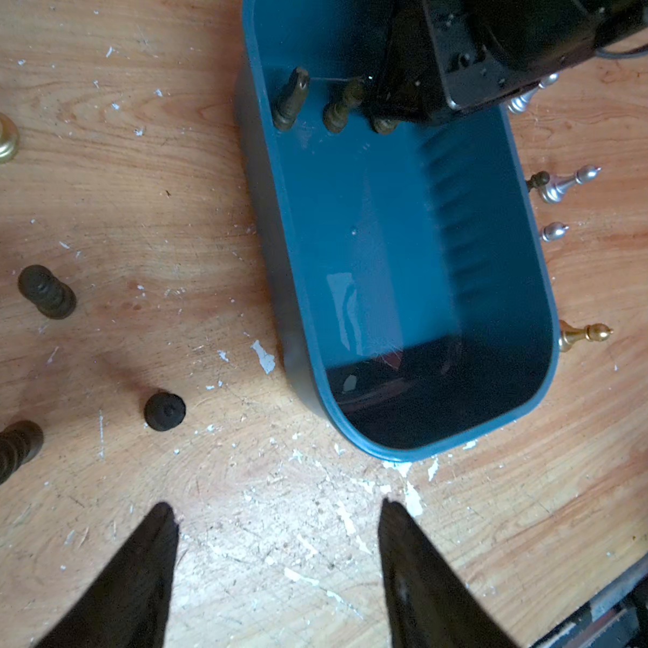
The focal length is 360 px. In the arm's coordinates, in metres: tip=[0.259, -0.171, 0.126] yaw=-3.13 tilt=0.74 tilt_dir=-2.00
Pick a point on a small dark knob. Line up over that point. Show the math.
Small dark knob: pixel (538, 179)
Where the gripper would land: (199, 451)
Offset right in the image: about 0.262 m
Offset up in the image: about 0.186 m
Image right, in the arm's axes = (cos(yaw), sin(yaw)) = (cos(-3.13), sin(-3.13)) = (-1.000, -0.012)
Image up, in the arm's axes = (-sin(yaw), cos(yaw)) = (0.012, -1.000)
Move = offset right * image right + offset up * image up = 0.262 * (-1.000, -0.012) + 0.186 * (0.012, -1.000) = (-0.260, -0.189) m
Target = tip + move = (0.259, -0.171) + (-0.260, -0.189) = (-0.001, -0.360) m
Length of the move = sqrt((-0.260)^2 + (-0.189)^2) = 0.321 m
Lined up already (within 0.02 m)? 0.321 >= 0.02, so no
